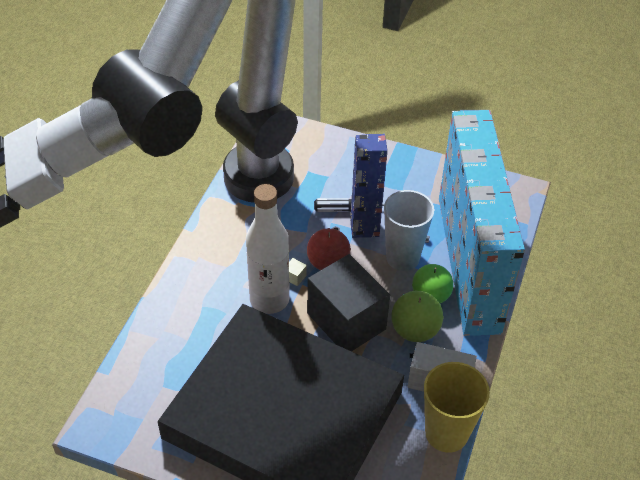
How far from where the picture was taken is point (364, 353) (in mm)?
1417

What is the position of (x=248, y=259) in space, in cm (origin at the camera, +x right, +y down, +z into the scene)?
(-10.1, 2.8, 138.8)

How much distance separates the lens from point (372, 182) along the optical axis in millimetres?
1463

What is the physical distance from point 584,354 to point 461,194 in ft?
4.10

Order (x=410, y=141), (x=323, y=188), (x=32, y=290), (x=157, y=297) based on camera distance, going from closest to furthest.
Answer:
(x=157, y=297) < (x=323, y=188) < (x=32, y=290) < (x=410, y=141)

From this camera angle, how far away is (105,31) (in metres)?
3.34

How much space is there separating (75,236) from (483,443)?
1248 millimetres

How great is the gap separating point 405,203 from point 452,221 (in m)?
0.08

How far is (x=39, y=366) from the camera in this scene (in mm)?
2470

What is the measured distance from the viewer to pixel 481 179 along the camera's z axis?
1.38 meters

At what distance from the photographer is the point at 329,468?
1246 mm

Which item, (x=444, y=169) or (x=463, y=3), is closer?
(x=444, y=169)

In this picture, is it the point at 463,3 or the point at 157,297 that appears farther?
the point at 463,3

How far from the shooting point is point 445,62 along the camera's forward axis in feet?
10.72

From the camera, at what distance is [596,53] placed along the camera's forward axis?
3.31 metres

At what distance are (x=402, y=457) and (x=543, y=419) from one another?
46.33 inches

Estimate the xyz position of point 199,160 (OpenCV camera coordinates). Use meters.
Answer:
(-0.361, -0.238, 2.951)
